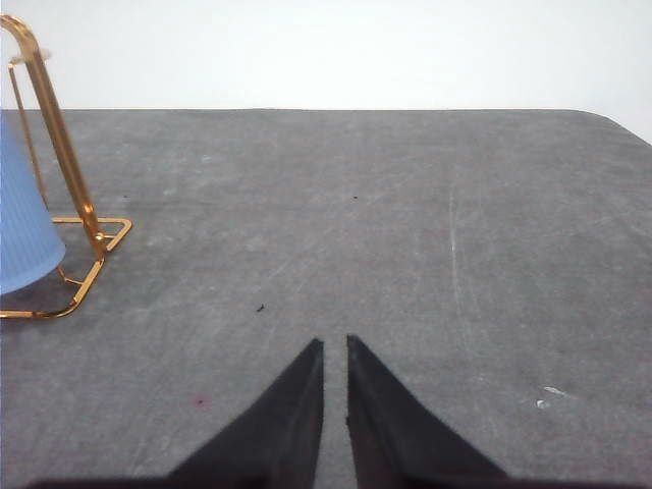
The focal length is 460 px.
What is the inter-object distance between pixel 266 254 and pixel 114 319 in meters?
0.12

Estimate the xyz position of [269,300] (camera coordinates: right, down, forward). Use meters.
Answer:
(-0.045, 0.039, 0.319)

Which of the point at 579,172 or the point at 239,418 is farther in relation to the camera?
the point at 579,172

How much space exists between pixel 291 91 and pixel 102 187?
1.049 ft

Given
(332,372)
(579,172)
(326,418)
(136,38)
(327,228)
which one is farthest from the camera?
(136,38)

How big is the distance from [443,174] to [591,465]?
0.33 metres

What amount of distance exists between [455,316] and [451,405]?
7.3 cm

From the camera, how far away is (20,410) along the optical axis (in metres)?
0.24

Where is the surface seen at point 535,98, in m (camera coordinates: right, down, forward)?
(0.297, -0.215, 0.687)

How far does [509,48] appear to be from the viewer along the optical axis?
2.132 ft

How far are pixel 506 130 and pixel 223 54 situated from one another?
0.40 meters

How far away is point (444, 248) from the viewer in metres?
0.38

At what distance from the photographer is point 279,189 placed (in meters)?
0.46

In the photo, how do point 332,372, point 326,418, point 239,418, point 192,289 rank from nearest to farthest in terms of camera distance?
point 239,418, point 326,418, point 332,372, point 192,289

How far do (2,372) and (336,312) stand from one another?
0.20 m

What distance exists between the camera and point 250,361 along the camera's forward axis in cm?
27.3

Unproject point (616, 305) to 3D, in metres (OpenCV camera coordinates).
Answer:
(0.193, 0.042, 0.317)

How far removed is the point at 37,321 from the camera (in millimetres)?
300

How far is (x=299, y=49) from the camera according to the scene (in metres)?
0.65

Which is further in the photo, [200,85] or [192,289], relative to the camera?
[200,85]

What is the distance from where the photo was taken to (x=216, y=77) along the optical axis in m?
0.66

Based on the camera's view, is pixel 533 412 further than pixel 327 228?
No

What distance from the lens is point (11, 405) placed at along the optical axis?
24.4 cm
